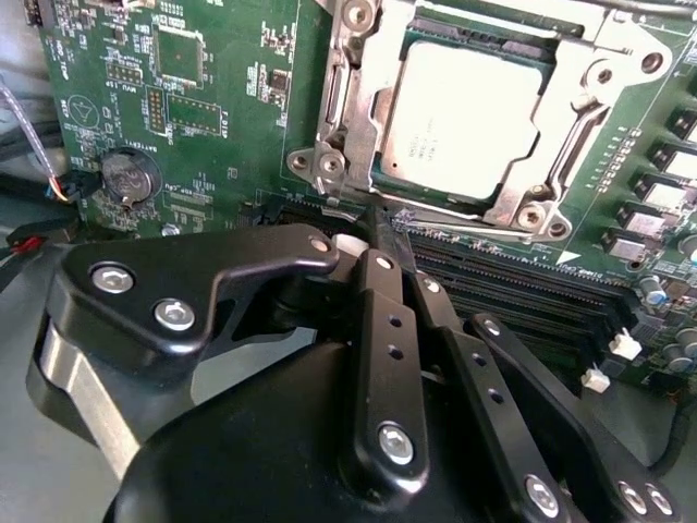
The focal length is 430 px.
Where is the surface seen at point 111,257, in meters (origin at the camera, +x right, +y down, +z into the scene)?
(-0.042, 0.000, 0.076)

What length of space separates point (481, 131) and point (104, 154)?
142 mm

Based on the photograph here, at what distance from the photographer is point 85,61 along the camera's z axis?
0.490 feet

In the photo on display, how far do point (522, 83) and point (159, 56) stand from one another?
0.381ft

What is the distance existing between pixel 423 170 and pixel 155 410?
0.11m

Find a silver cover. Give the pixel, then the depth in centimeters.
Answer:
[349, 92], 13.2 centimeters

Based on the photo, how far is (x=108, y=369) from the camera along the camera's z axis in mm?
69

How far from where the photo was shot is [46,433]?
12.9cm

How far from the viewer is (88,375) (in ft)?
0.23

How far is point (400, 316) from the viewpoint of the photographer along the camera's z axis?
94 millimetres

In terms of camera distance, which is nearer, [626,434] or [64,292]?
[64,292]

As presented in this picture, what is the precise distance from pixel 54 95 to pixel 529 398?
0.19 metres

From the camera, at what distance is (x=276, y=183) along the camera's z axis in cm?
16.3

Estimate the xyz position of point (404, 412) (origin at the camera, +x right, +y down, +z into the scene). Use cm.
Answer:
(0.9, 2.4, 6.8)

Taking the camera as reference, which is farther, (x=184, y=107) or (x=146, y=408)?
(x=184, y=107)

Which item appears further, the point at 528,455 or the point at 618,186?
the point at 618,186

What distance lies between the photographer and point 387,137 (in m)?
0.14

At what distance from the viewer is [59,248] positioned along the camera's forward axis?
192mm
